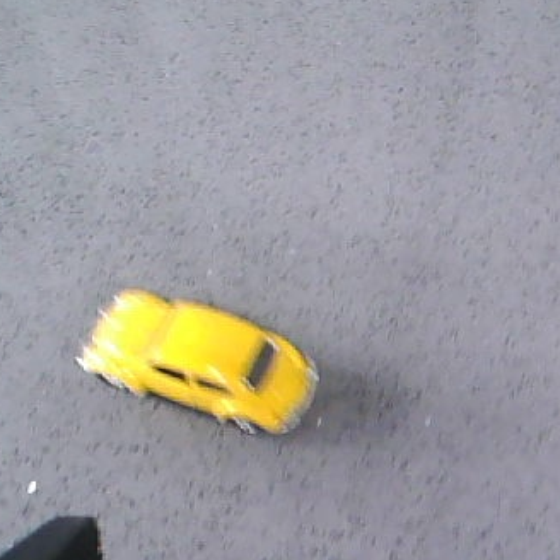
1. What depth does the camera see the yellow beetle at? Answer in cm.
The distance from the camera to the yellow beetle is 33.6 cm.
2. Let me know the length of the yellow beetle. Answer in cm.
The physical length of the yellow beetle comes to roughly 9.9 cm.
